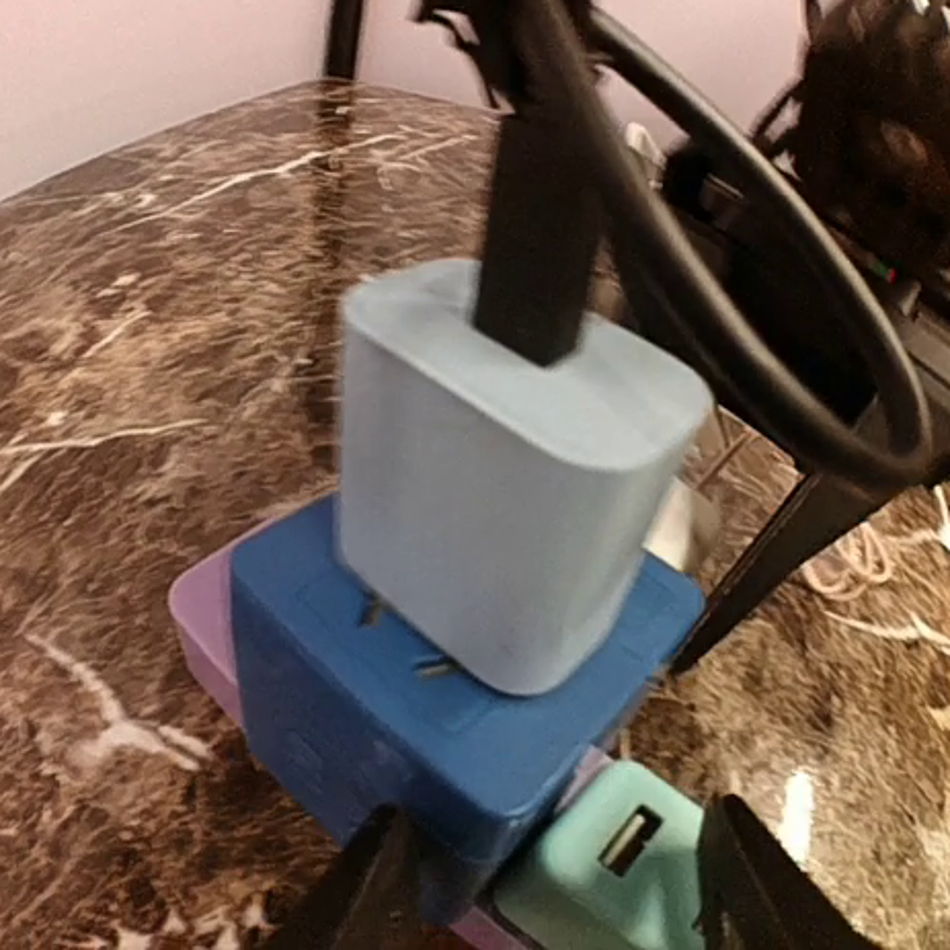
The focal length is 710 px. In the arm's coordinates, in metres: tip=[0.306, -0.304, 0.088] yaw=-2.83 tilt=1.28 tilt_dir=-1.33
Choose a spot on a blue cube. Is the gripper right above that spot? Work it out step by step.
Blue cube: at (360, 719)
Spot straight below the gripper: (560, 836)
Offset right in the image ≈ -0.030 m
Offset up in the image ≈ 0.009 m
Image right, in the arm's axes = (cos(yaw), sin(yaw)) = (cos(-2.83), sin(-2.83)) = (-0.952, -0.307)
Image up, in the arm's axes = (-sin(yaw), cos(yaw)) = (0.307, -0.952)
Move = offset right * image right + offset up * image up = -0.030 * (-0.952, -0.307) + 0.009 * (0.307, -0.952) = (0.031, 0.001) m
Goal = tip + move = (0.306, -0.304) + (0.031, 0.001) = (0.337, -0.303) m
Distance to move = sqrt(0.031^2 + 0.001^2) = 0.031 m
Lined up (within 0.02 m)? 0.031 >= 0.02, so no
